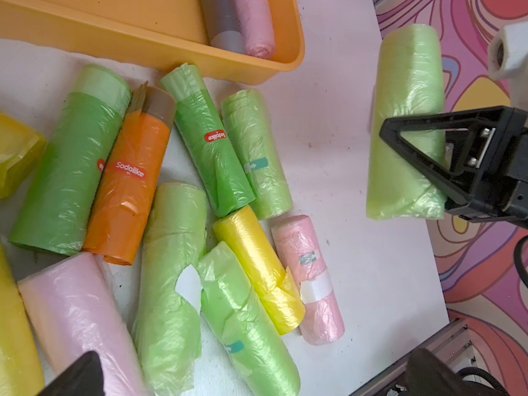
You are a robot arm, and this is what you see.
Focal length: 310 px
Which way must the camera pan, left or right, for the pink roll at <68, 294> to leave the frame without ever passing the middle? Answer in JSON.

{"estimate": "right"}

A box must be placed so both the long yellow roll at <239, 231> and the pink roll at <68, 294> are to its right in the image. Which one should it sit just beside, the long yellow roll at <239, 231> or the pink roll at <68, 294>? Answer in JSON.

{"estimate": "the pink roll"}

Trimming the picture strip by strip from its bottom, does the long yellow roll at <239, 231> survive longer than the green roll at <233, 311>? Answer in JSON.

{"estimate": "yes"}

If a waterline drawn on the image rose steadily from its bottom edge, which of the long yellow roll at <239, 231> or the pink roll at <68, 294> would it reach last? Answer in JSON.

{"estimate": "the long yellow roll"}

